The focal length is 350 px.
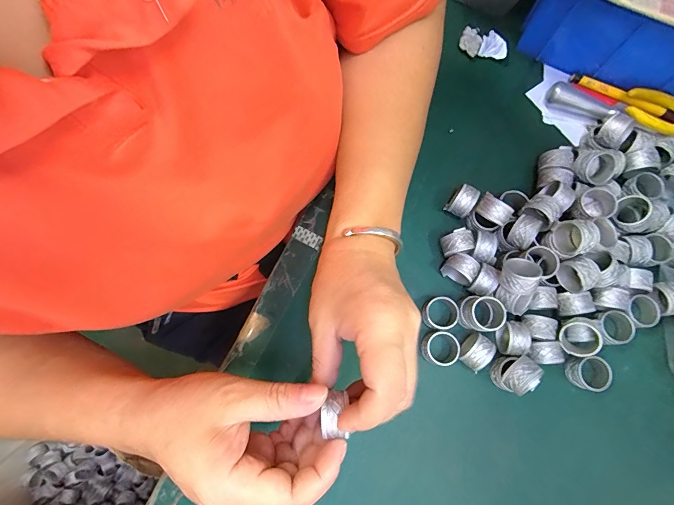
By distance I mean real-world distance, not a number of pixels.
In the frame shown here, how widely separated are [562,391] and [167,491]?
33.1 centimetres

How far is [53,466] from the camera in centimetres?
53.2

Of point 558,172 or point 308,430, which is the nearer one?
point 308,430

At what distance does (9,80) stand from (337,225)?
167 millimetres

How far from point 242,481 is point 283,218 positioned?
0.17 m

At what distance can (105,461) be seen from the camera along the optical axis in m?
0.54

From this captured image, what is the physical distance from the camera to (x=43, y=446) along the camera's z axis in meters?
0.54

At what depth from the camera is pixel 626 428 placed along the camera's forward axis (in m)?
0.29

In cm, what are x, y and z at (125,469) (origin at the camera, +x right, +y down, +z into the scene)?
(-33.3, 34.2, 53.5)

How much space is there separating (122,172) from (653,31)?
0.46 m

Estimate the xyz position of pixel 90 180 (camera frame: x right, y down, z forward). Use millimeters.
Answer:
(-111, -33, 155)

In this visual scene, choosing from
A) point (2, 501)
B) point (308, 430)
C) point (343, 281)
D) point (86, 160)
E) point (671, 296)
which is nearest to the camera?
point (86, 160)

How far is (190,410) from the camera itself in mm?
188

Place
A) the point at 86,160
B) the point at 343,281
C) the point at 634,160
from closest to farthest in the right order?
the point at 86,160, the point at 343,281, the point at 634,160

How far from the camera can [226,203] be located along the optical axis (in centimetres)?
20.8

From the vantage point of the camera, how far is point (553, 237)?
28.8 cm

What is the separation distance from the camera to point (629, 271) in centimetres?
28.8

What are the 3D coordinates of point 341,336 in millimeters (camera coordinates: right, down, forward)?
(3, 51, 212)

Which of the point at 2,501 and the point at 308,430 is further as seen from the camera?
the point at 2,501

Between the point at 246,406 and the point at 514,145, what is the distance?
0.34 metres

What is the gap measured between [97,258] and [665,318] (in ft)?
1.38

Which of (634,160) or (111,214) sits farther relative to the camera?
(634,160)

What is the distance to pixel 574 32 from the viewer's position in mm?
384
